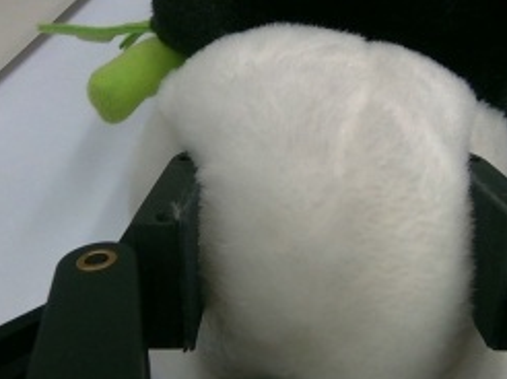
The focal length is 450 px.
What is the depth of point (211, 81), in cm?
9.2
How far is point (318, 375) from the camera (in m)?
0.08
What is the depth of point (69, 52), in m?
0.27
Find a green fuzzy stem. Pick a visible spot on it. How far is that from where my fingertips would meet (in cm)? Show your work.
Where the fingertips would meet: at (322, 178), depth ≈ 11.4 cm
Green fuzzy stem: at (124, 81), depth ≈ 11.7 cm
Forward = object depth - fingertip depth = 11.7 - 11.4 = 0.3 cm
Right of the fingertips ≈ -5.1 cm
Down from the fingertips ≈ -2.5 cm
Straight-line distance = √(forward² + right² + down²) = √(0.3² + (-5.1)² + (-2.5)²) = 5.7 cm
